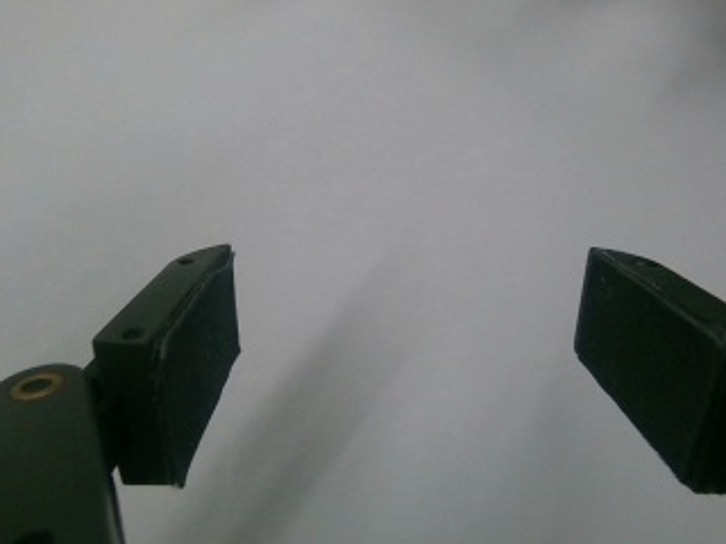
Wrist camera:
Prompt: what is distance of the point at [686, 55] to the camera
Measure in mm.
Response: Estimated at 263 mm.

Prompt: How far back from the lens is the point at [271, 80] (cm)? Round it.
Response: 21 cm, roughly.

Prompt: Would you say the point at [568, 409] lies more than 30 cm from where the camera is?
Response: No.

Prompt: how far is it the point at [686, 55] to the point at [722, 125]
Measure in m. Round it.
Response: Looks like 0.05 m.

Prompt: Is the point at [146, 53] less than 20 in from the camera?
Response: Yes.

